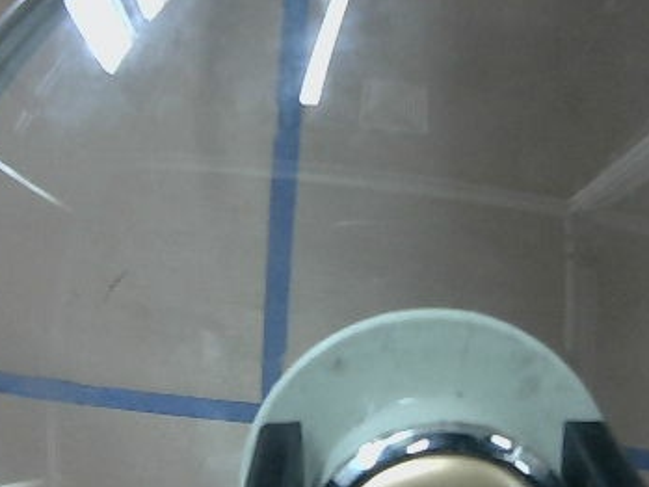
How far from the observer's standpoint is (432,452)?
133 mm

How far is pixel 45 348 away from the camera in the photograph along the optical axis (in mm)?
366

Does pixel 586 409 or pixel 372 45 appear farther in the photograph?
pixel 372 45

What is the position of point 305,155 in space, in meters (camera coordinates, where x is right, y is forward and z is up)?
(-0.007, 0.343, 0.035)

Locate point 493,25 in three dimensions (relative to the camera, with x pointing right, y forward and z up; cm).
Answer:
(6.2, 31.8, 8.0)

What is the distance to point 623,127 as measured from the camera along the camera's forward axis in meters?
0.325

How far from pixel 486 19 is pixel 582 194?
0.078 meters

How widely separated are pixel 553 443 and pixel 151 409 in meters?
0.258

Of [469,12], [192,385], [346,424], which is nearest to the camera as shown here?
[346,424]

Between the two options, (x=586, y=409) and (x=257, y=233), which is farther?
(x=257, y=233)

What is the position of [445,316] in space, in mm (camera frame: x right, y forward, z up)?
(22, 157, -13)

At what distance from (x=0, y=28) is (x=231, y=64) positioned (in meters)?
0.143

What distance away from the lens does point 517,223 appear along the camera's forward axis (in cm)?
34.3

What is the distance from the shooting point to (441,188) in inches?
13.48

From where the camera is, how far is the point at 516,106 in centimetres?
33.0

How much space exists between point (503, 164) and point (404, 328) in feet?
0.639

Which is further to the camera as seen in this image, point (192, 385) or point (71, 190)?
point (192, 385)

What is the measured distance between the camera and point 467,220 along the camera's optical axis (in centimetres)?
34.5

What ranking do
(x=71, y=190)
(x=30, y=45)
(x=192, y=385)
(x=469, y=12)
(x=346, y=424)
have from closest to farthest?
(x=346, y=424), (x=30, y=45), (x=469, y=12), (x=71, y=190), (x=192, y=385)

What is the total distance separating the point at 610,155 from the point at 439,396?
20.9cm

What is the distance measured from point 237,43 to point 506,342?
8.00 inches

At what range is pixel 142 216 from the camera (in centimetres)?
35.1

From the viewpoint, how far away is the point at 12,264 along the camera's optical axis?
0.351 meters
